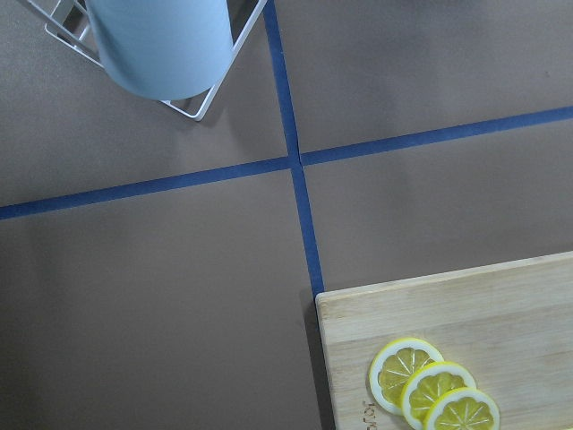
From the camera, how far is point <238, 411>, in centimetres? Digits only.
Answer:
33.0
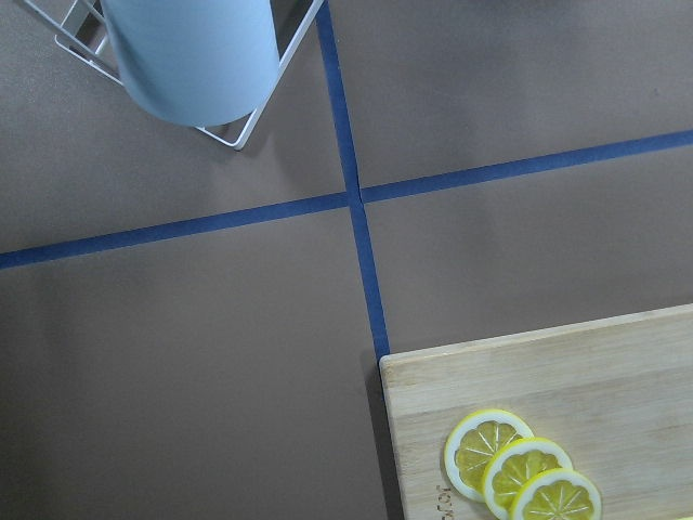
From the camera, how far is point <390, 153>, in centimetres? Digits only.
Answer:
32.8
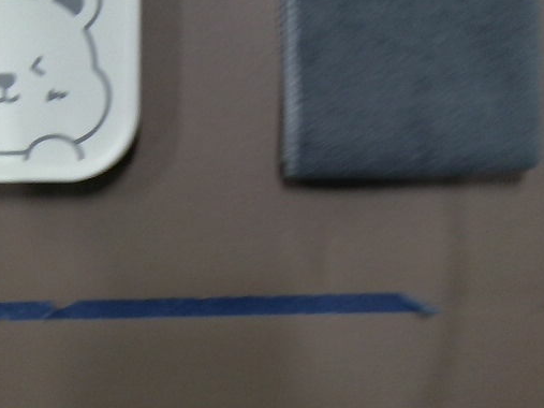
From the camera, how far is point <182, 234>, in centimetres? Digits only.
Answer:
25.0
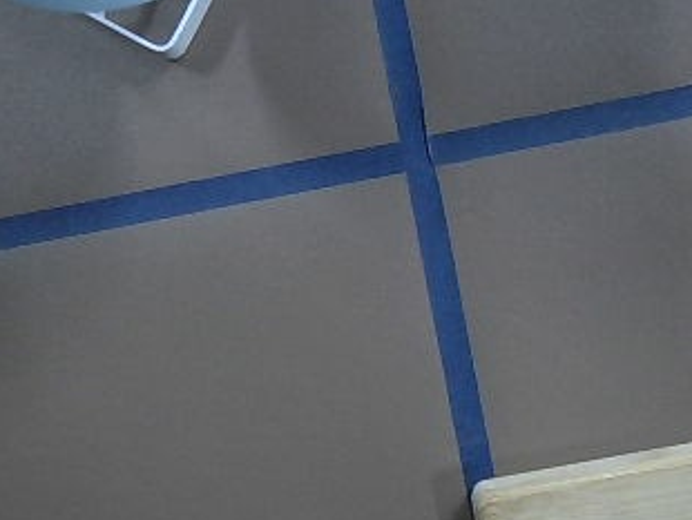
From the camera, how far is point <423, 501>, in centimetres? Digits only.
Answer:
32.7
